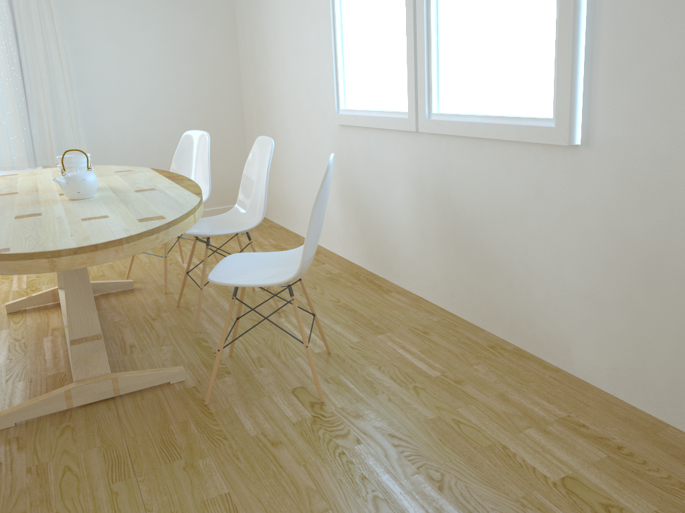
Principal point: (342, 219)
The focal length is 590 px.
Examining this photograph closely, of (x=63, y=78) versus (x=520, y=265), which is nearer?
(x=520, y=265)

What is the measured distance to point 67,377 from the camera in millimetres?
2500

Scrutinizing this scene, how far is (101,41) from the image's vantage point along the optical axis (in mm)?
4740

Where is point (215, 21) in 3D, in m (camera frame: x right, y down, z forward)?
(-1.10, -1.71, 5.12)

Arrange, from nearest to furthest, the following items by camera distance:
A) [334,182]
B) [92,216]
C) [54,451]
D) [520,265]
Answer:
[54,451]
[92,216]
[520,265]
[334,182]

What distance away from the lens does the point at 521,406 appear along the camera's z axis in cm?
212

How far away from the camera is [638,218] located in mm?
1955

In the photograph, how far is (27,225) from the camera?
2.07m

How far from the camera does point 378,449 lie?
6.27ft

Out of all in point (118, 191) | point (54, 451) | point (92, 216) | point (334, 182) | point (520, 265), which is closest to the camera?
point (54, 451)

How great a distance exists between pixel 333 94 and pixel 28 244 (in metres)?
2.23

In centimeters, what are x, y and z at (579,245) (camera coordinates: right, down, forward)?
(88, 10, 219)

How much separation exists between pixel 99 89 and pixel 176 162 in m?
1.47

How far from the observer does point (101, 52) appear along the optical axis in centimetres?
475

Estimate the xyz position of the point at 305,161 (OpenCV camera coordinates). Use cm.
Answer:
(-27, -42, 432)

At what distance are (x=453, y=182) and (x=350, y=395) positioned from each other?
1.13m

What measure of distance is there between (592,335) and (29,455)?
6.62ft

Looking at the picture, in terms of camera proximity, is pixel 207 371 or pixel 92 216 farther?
pixel 207 371

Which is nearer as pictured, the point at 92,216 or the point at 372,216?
the point at 92,216

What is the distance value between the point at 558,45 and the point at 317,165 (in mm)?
2279

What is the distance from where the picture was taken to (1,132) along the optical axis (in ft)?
14.6

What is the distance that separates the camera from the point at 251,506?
1683 millimetres

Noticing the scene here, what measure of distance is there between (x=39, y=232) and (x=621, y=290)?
198 centimetres
